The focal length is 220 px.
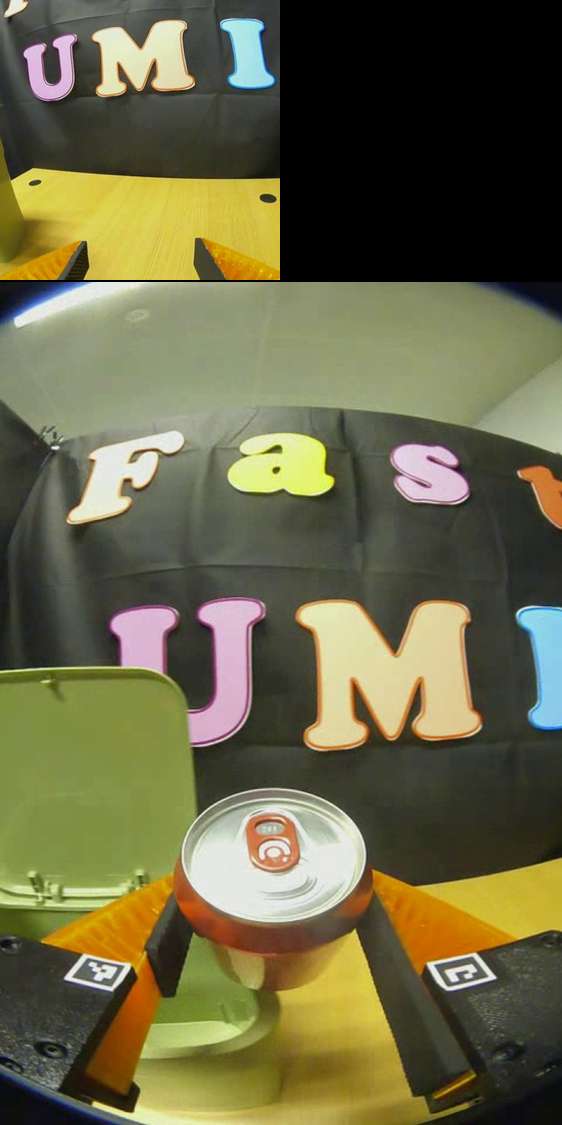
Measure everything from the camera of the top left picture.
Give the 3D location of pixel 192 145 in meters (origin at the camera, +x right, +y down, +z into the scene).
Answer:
(0.177, 0.016, 0.738)

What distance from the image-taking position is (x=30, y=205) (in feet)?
1.996

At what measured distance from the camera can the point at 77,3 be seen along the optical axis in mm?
746

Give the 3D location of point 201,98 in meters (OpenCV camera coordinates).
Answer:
(0.199, -0.156, 0.692)

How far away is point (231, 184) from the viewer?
2.168ft

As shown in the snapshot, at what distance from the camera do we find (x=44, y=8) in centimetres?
79.0

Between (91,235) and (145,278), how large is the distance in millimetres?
189

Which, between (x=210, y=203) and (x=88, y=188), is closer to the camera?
(x=210, y=203)

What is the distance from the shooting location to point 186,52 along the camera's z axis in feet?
2.206

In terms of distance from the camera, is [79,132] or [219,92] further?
[79,132]

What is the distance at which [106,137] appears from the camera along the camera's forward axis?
2.714 ft

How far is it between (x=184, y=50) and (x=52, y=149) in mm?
689

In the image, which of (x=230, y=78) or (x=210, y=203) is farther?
(x=230, y=78)

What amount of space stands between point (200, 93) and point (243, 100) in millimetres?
140

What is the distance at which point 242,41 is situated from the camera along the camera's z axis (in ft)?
1.984

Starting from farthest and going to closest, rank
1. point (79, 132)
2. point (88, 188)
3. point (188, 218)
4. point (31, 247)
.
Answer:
point (79, 132), point (88, 188), point (188, 218), point (31, 247)

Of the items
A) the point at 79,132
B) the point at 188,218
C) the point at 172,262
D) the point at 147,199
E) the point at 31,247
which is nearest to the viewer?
the point at 172,262

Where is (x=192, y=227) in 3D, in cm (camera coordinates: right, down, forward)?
(12.2, 22.6, 46.4)

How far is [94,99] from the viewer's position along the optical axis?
2.652 ft

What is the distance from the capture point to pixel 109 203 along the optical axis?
0.609 m

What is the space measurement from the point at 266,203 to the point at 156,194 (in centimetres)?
33.0

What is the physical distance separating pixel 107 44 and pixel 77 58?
0.137 meters

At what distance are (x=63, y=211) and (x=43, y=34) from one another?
32.80 inches
